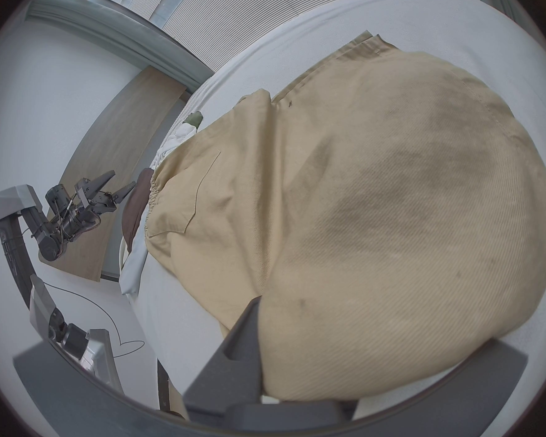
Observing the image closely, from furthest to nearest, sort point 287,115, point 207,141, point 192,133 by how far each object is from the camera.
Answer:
point 192,133
point 207,141
point 287,115

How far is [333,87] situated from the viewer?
0.115 meters

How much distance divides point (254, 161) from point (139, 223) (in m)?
0.487

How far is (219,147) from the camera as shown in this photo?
0.607 feet

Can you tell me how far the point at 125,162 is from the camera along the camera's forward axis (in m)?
0.699

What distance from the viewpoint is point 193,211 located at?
0.515 feet

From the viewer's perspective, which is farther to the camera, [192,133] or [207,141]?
[192,133]

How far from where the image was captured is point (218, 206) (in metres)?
0.134

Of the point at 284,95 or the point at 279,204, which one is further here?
the point at 284,95

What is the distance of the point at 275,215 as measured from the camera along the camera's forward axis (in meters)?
0.122

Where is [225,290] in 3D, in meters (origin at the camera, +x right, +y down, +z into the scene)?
(-0.048, 0.073, 0.154)

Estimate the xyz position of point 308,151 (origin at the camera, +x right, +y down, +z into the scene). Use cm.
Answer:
(3.4, -6.4, 14.7)

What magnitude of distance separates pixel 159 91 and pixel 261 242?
1444 mm

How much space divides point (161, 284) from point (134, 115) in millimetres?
1155

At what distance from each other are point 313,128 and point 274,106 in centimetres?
5.7

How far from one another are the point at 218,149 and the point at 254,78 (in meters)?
0.255

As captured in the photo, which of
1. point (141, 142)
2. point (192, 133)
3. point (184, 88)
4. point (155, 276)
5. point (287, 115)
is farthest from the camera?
point (184, 88)

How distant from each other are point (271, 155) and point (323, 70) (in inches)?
4.66

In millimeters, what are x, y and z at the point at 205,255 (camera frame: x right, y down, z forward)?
(-80, 44, 179)

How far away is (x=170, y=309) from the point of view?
191mm

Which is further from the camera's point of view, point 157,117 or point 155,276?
point 157,117

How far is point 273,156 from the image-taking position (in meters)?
0.131

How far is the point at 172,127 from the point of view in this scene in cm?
82.3
